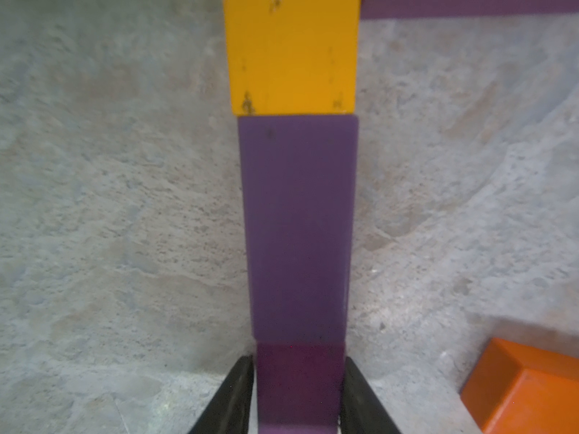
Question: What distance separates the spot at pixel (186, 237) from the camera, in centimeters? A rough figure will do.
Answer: About 8 centimeters.

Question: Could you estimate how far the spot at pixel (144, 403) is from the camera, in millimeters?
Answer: About 99 millimeters.

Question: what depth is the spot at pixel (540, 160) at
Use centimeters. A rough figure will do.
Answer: About 7 centimeters.

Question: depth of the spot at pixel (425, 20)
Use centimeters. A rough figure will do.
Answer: About 6 centimeters.

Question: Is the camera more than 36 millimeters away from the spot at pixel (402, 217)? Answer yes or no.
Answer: Yes.

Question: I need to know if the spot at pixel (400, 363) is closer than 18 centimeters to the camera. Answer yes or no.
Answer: Yes.

